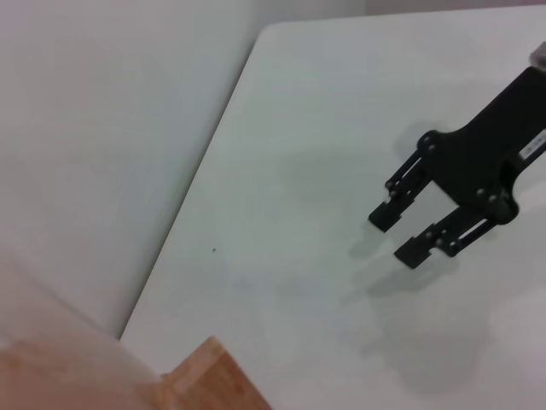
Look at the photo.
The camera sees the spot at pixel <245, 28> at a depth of 65 cm.
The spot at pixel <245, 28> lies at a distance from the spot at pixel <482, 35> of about 27 cm.
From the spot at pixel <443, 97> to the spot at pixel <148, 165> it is 30 cm.
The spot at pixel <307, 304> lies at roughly 42 cm from the camera.
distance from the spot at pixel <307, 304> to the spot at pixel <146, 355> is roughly 14 cm
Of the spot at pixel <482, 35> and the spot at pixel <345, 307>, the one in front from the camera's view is the spot at pixel <345, 307>.
